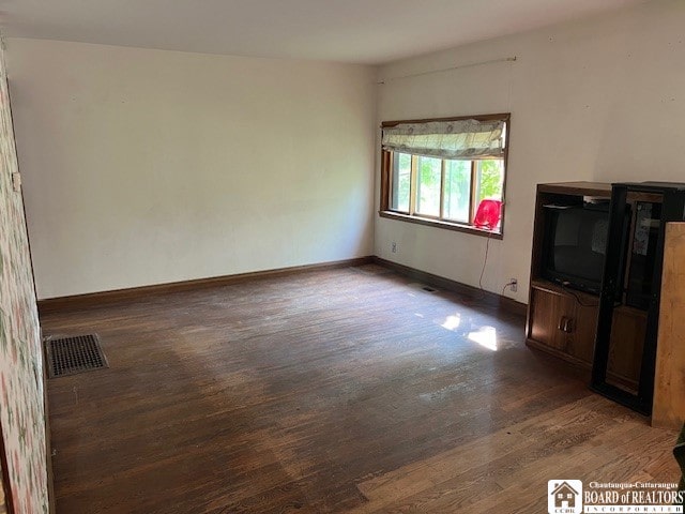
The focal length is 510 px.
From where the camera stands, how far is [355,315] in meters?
4.58

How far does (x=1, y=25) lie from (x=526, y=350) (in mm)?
4623

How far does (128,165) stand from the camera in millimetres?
4941

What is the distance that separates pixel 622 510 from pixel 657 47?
9.57 ft

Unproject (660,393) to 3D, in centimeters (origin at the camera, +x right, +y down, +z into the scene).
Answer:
(171, 73, 274)

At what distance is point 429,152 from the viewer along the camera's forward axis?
17.5ft

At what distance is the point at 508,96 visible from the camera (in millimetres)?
4484

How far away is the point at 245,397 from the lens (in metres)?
3.09

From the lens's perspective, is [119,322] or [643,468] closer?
[643,468]

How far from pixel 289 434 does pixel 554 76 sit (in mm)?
3400

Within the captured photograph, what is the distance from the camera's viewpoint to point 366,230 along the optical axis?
648 cm

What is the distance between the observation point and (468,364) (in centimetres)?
353

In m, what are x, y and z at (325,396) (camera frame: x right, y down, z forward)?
(-0.10, 0.85, 3.10)

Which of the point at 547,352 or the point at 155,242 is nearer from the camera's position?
the point at 547,352

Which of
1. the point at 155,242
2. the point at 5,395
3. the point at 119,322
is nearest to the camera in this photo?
the point at 5,395

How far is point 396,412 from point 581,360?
4.65 ft

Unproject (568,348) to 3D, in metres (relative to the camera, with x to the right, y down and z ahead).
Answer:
(1.57, 0.63, 3.52)

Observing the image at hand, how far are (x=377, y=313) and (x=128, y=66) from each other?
328cm

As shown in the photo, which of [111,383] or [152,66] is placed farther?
[152,66]

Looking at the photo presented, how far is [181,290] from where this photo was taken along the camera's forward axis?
5379 millimetres

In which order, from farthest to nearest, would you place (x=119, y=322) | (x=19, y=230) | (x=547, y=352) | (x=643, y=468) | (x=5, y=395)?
(x=119, y=322), (x=547, y=352), (x=19, y=230), (x=643, y=468), (x=5, y=395)

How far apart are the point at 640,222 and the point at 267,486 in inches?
98.6

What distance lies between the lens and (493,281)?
15.9ft
